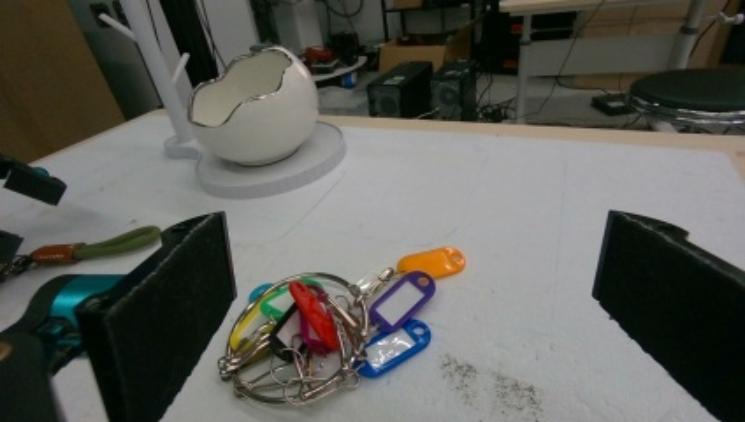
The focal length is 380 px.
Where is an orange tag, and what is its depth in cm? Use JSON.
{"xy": [441, 261], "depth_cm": 25.6}
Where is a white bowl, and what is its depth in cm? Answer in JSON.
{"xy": [255, 106], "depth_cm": 33.9}
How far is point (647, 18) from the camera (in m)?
1.83
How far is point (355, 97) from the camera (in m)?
2.67
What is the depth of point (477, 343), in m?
0.21
